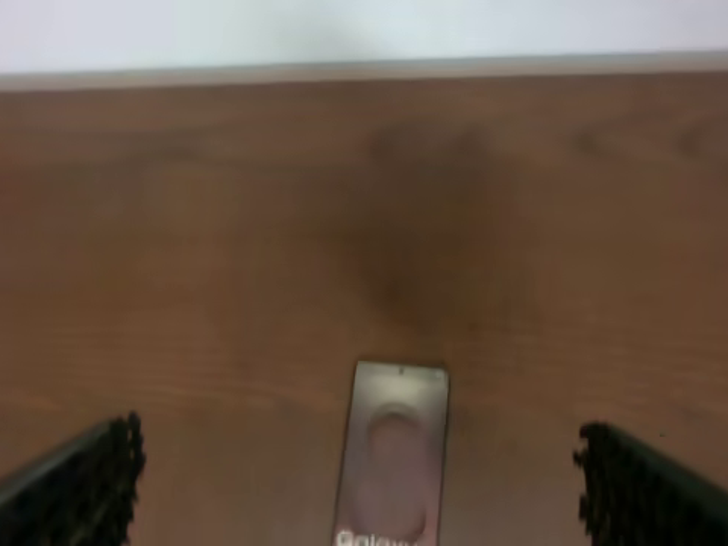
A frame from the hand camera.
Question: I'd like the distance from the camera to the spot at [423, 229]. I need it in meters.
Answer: Approximately 0.443 meters

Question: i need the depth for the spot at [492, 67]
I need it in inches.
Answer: Approximately 19.8 inches

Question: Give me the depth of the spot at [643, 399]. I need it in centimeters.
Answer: Approximately 37.2 centimeters

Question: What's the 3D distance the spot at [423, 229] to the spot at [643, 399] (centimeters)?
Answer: Approximately 22.3 centimeters

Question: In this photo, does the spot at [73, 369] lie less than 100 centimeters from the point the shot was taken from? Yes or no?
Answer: Yes

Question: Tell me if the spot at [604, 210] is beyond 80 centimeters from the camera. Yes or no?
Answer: No

